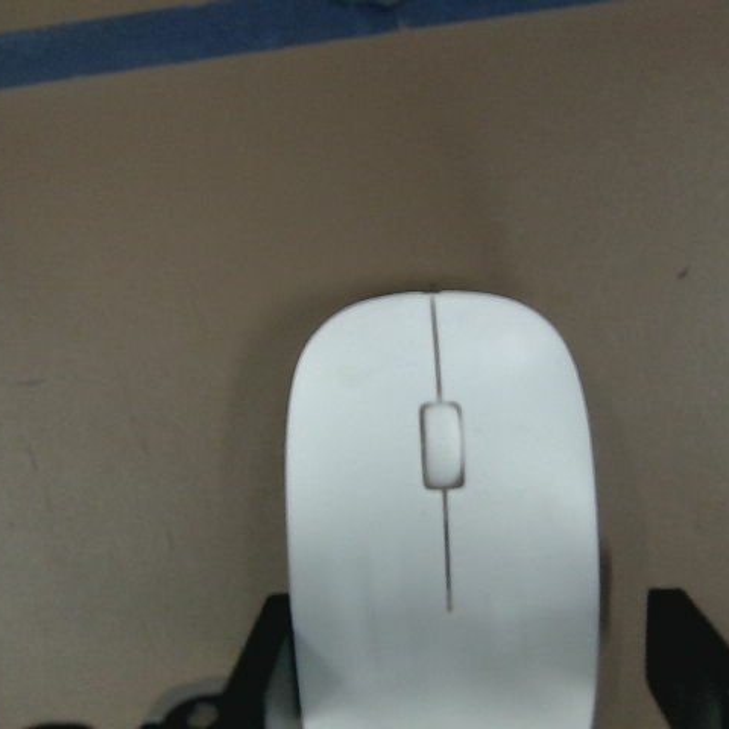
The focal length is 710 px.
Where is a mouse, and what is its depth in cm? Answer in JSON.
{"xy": [442, 539], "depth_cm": 13.7}
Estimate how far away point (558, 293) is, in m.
0.15
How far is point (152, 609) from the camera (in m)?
0.15
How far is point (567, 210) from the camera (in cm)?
14.5
